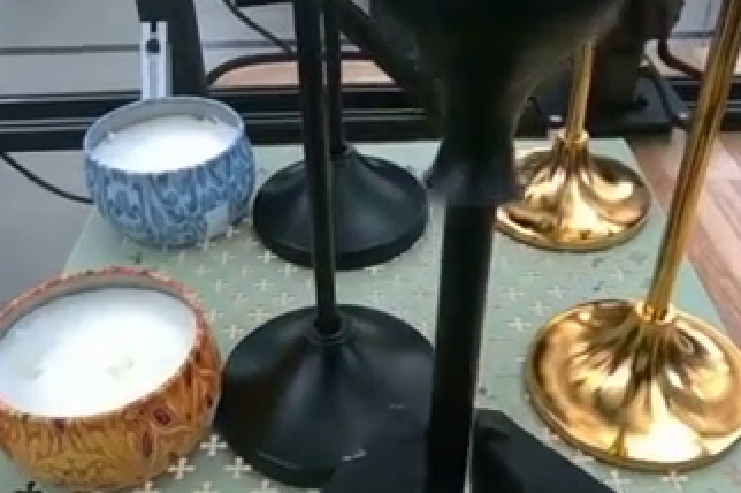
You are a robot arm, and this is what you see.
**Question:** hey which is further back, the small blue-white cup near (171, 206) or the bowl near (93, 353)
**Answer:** The small blue-white cup, it's more distant.

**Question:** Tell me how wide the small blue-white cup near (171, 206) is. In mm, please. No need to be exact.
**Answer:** Around 59 mm across.

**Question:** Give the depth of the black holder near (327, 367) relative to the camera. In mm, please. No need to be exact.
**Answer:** Estimated at 207 mm.

